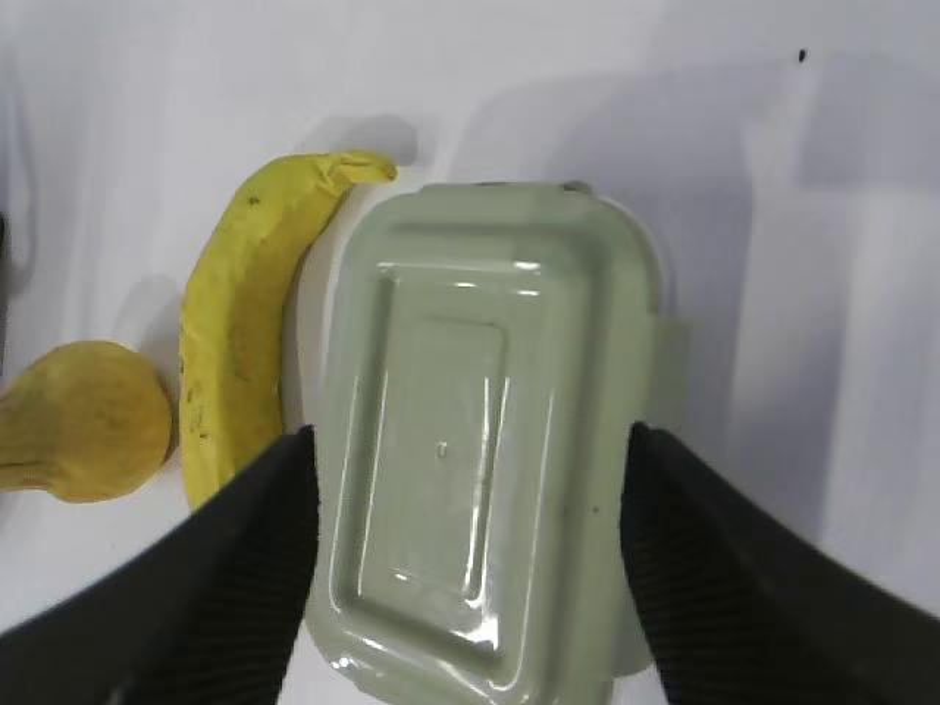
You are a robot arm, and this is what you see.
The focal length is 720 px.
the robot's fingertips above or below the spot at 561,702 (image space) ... above
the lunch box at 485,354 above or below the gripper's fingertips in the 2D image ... above
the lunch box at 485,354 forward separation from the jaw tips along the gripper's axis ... 2.5 inches
